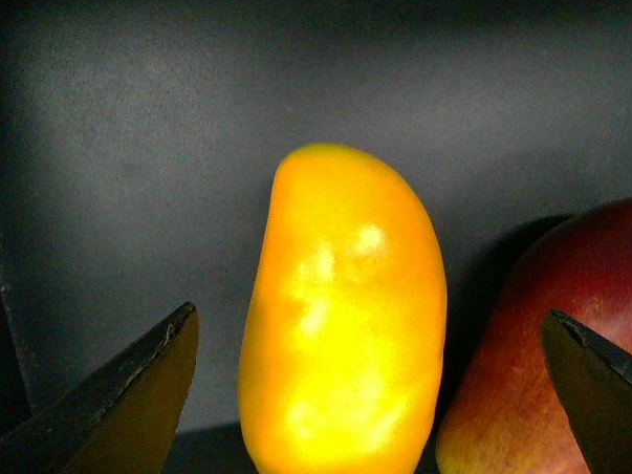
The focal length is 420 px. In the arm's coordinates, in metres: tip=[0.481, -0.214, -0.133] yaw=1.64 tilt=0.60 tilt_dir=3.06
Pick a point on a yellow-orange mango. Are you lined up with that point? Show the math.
Yellow-orange mango: at (341, 317)
Spot straight below the gripper: (363, 318)
Gap right in the picture ≈ -0.006 m
Gap up in the picture ≈ 0.000 m
Picture right, in the arm's axes = (cos(yaw), sin(yaw)) = (cos(1.64), sin(1.64)) = (-0.069, 0.998)
Picture up, in the arm's axes = (-sin(yaw), cos(yaw)) = (-0.998, -0.069)
Move = gap right × picture right + gap up × picture up = -0.006 × (-0.069, 0.998) + 0.000 × (-0.998, -0.069) = (0.000, -0.006) m
Goal = tip + move = (0.481, -0.214) + (0.000, -0.006) = (0.481, -0.220) m
Length of the move = √(0.000² + (-0.006)²) = 0.006 m
Lined up (within 0.02 m)? 0.006 < 0.02, so yes
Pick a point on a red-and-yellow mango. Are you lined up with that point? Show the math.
Red-and-yellow mango: at (513, 369)
Spot straight below the gripper: (363, 318)
Gap right in the picture ≈ 0.049 m
Gap up in the picture ≈ -0.017 m
Picture right, in the arm's axes = (cos(yaw), sin(yaw)) = (cos(1.64), sin(1.64)) = (-0.069, 0.998)
Picture up, in the arm's axes = (-sin(yaw), cos(yaw)) = (-0.998, -0.069)
Move = gap right × picture right + gap up × picture up = 0.049 × (-0.069, 0.998) + (-0.017) × (-0.998, -0.069) = (0.014, 0.050) m
Goal = tip + move = (0.481, -0.214) + (0.014, 0.050) = (0.495, -0.164) m
Length of the move = √(0.014² + 0.050²) = 0.052 m
Lined up (within 0.02 m)? 0.052 ≥ 0.02, so no
